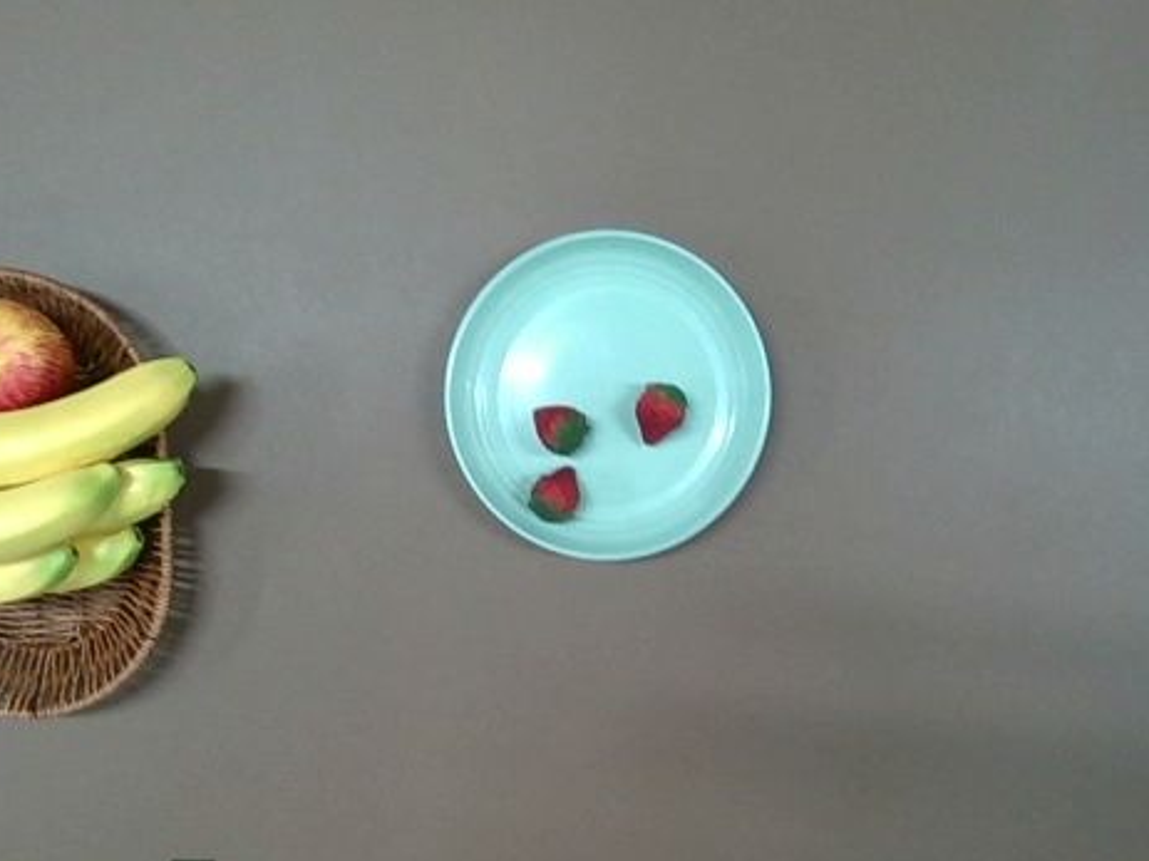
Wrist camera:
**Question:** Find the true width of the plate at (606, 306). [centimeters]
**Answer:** 19.9 centimeters

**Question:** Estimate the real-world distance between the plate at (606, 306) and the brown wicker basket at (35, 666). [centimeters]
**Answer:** 43.5 centimeters

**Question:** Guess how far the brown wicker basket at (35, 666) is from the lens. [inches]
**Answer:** 24.5 inches

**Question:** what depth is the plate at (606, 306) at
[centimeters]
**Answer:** 59.4 centimeters

